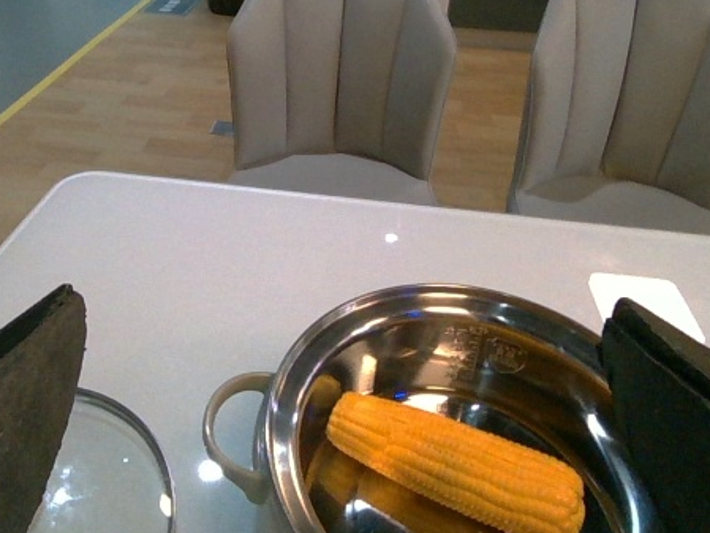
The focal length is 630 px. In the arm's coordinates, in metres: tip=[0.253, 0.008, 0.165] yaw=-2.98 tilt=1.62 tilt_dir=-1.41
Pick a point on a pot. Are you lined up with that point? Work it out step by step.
Pot: pixel (301, 424)
Spot straight below the gripper: below the picture
Offset right in the picture ≈ 0.007 m
Offset up in the picture ≈ 0.179 m
Picture right, in the arm's axes = (cos(yaw), sin(yaw)) = (cos(-2.98), sin(-2.98)) = (-0.987, -0.161)
Picture up, in the arm's axes = (-sin(yaw), cos(yaw)) = (0.161, -0.987)
Move = offset right · picture right + offset up · picture up = 0.007 · (-0.987, -0.161) + 0.179 · (0.161, -0.987) = (0.022, -0.178) m
Goal = tip + move = (0.253, 0.008) + (0.022, -0.178) = (0.275, -0.170) m
Distance to move = √(0.022² + (-0.178)²) = 0.179 m
Lined up (within 0.02 m)? 0.179 ≥ 0.02, so no
